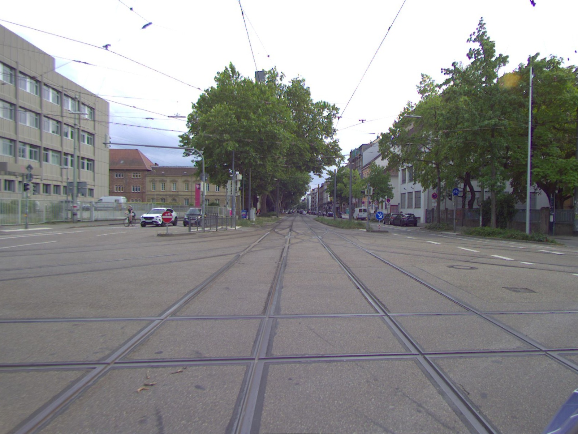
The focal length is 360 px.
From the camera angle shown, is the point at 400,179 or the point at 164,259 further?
the point at 400,179

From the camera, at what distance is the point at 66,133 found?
60761 millimetres

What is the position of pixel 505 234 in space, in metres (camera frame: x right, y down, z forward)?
(13.36, 1.05, 21.77)

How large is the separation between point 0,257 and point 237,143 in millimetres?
22830

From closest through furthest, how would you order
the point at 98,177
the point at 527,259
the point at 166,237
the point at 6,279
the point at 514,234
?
the point at 6,279
the point at 527,259
the point at 166,237
the point at 514,234
the point at 98,177

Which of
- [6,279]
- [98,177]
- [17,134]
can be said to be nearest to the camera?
[6,279]

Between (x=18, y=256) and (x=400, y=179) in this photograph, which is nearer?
(x=18, y=256)

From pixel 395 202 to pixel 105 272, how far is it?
60044mm

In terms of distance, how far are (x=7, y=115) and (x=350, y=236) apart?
51667mm

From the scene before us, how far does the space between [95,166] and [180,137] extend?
136ft

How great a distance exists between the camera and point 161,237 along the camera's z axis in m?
17.5

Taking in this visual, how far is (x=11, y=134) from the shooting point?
48.5 metres

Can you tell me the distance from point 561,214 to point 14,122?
62.3 metres

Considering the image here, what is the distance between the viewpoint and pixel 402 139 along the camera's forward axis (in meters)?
32.4

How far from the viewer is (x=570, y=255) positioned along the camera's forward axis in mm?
12372

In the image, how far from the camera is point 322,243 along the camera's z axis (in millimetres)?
15579

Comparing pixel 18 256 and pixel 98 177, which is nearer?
pixel 18 256

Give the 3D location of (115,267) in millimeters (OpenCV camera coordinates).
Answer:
(-4147, 1164, 8730)

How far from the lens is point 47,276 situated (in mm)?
7582

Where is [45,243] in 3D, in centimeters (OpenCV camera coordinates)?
(-933, 97, 1402)

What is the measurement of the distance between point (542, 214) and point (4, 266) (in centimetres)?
2998

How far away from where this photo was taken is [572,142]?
82.2ft

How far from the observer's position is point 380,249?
1344cm
